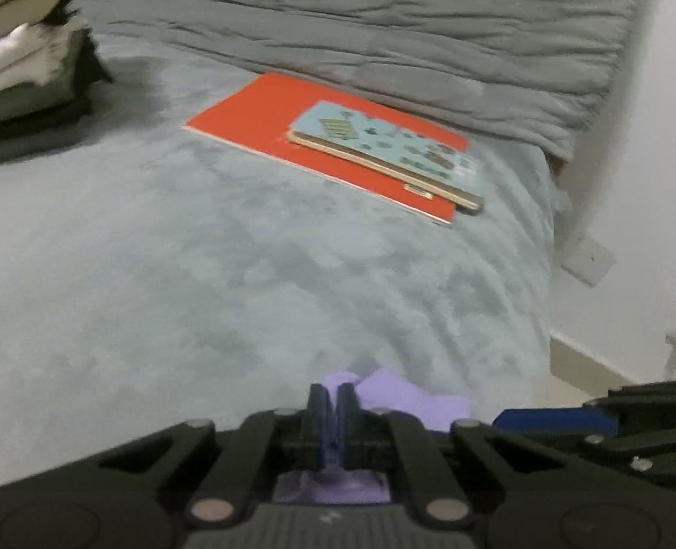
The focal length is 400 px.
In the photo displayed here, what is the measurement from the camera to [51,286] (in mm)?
169

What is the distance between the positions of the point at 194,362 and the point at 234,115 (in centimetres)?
24.9

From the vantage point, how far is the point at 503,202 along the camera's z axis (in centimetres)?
33.3

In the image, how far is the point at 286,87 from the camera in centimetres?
38.6

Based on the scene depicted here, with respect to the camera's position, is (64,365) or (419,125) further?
(419,125)

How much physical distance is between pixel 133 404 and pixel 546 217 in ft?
1.231

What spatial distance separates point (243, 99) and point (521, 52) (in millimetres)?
300

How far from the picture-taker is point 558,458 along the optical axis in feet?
0.220

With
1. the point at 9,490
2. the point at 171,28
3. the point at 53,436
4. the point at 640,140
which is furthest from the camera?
the point at 640,140

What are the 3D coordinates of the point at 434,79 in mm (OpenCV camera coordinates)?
(103, -209, 386)

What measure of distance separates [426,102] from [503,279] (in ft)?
0.746

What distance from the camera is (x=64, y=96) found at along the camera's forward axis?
9.34 inches

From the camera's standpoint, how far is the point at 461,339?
0.688ft

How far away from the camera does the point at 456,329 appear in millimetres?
214

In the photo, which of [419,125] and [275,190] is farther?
[419,125]

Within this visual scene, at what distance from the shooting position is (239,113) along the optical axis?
1.100 feet

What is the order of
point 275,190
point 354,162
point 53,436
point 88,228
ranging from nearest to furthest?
point 53,436 < point 88,228 < point 275,190 < point 354,162

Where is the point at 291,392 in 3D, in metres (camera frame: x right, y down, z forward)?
(-0.020, 0.050, 0.165)

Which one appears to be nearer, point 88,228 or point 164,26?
point 88,228

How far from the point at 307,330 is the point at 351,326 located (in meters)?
0.023

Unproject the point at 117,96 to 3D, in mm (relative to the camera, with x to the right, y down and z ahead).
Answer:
(-217, -181, 329)

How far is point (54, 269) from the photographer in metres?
0.177

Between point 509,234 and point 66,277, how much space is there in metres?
0.305
